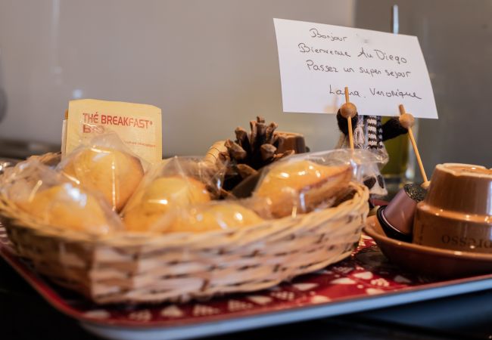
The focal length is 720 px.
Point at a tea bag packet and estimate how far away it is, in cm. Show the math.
Pixel: (117, 122)
Edges: (66, 119), (161, 132)
Size in the image = √((161 - 66)² + (132 - 119)²) = 96 px
Real size ≈ 6.7 cm
Depth = focal length × real size / size in the image = 720 × 6.7 / 96 = 50.2 cm
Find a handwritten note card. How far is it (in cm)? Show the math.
Pixel: (353, 69)
Edges: (279, 55), (431, 85)
Size in the image = √((431 - 279)² + (85 - 55)²) = 155 px
Real size ≈ 11.4 cm
Depth = focal length × real size / size in the image = 720 × 11.4 / 155 = 53.0 cm
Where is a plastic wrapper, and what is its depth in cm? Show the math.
Pixel: (315, 179)
Edges: (253, 196), (383, 159)
Size in the image = √((383 - 253)² + (196 - 159)²) = 135 px
Real size ≈ 7.7 cm
Depth = focal length × real size / size in the image = 720 × 7.7 / 135 = 41.1 cm
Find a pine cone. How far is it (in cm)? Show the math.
Pixel: (252, 151)
Edges: (224, 183), (277, 126)
Size in the image = √((277 - 224)² + (183 - 126)²) = 78 px
Real size ≈ 4.9 cm
Depth = focal length × real size / size in the image = 720 × 4.9 / 78 = 45.2 cm
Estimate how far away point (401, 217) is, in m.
0.447
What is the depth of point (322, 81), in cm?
51.8
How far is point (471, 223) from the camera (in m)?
0.407
